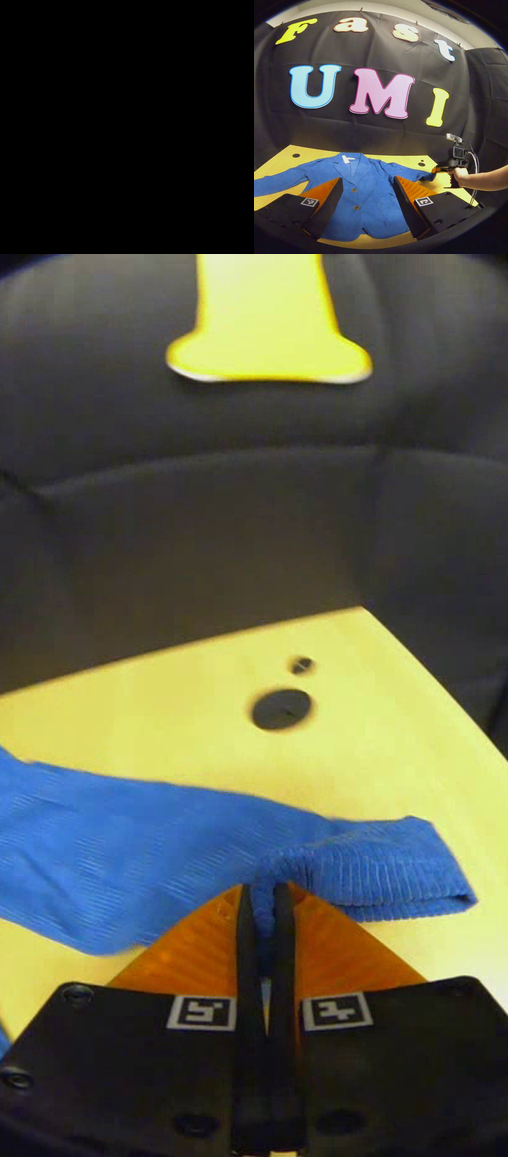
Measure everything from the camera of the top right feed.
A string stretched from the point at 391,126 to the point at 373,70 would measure three hundred seventy-seven millimetres.
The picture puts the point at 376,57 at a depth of four hundred ninety-three millimetres.
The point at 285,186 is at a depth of two hundred fifty-seven millimetres.
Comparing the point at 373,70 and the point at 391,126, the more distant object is the point at 391,126.
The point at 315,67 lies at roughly four hundred forty-seven millimetres from the camera.
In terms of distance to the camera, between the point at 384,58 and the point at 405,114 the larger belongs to the point at 405,114.
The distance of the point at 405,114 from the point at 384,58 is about three hundred eighty-six millimetres.
